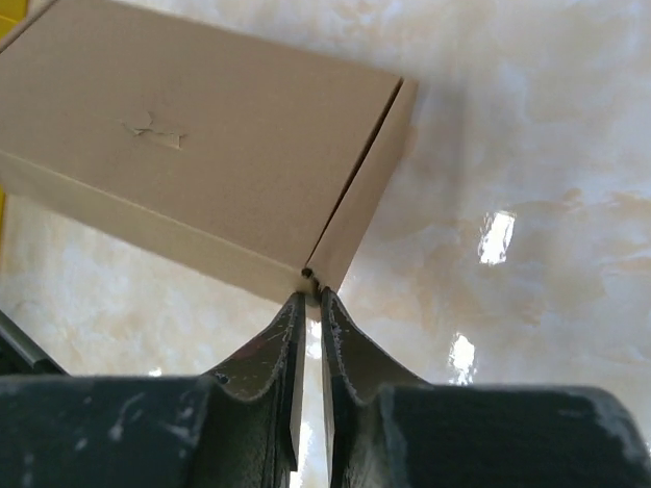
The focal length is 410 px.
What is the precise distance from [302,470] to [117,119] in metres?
0.217

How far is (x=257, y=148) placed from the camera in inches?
5.82

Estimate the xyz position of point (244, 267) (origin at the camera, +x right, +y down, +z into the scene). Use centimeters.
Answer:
(-2.9, 0.9, 14.7)

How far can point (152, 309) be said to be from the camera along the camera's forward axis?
0.323 metres

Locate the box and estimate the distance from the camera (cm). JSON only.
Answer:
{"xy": [199, 170], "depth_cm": 14.6}

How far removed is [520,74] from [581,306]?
9.9 centimetres

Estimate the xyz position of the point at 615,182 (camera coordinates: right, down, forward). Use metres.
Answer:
(0.111, -0.024, 0.155)

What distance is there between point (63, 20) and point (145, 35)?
4.3 centimetres

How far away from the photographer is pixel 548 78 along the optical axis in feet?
0.544

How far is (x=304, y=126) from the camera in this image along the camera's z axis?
0.151m

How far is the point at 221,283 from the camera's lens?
0.278m

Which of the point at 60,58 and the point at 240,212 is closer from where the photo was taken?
the point at 240,212

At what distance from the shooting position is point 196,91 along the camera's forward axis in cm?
16.1

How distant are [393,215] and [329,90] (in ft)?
0.242

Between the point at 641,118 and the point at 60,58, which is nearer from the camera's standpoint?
the point at 641,118

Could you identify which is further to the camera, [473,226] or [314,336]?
[473,226]

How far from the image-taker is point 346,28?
0.217 metres

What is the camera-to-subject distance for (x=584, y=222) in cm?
16.1
